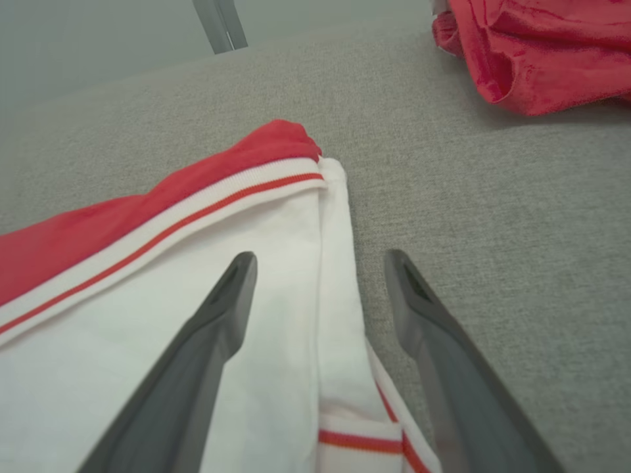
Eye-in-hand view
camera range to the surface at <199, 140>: 221 mm
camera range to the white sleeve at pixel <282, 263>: 136 mm
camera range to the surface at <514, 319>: 117 mm
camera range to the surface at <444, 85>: 207 mm
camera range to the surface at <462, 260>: 133 mm
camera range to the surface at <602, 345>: 108 mm
